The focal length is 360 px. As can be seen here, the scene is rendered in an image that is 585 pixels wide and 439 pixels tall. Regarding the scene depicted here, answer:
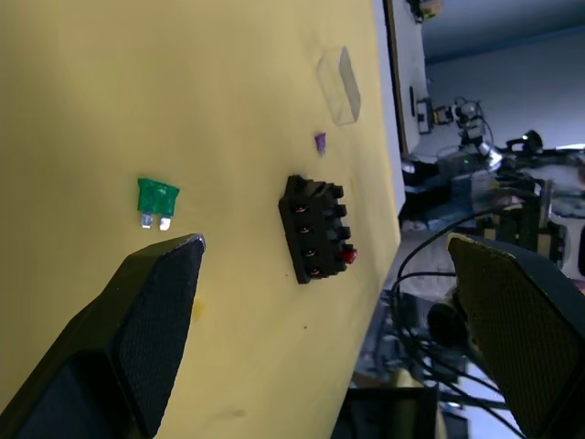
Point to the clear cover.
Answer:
(339,84)

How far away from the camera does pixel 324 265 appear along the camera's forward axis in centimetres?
25.3

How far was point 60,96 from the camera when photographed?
0.118 m

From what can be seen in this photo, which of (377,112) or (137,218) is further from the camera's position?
(377,112)

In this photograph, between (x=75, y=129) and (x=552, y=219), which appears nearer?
(x=75, y=129)

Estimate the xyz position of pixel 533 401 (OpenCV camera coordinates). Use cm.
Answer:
(4.4, 3.4, 6.6)

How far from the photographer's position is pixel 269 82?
24.8 centimetres

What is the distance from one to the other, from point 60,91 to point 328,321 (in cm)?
24.7

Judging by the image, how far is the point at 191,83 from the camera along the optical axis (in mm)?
176

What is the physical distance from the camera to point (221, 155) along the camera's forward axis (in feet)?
0.629

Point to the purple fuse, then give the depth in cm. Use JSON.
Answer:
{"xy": [320, 143], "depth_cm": 31.1}

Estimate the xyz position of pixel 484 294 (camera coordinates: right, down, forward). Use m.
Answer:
(0.045, 0.018, 0.085)

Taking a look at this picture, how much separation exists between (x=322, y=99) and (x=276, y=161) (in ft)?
0.384

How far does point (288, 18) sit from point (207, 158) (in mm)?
167

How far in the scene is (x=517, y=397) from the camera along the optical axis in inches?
2.78

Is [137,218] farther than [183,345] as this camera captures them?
Yes

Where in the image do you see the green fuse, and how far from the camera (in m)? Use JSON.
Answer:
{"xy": [155, 198], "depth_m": 0.143}

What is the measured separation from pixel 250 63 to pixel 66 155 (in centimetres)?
14.2

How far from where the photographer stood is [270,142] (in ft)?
0.787

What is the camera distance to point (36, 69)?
0.112m
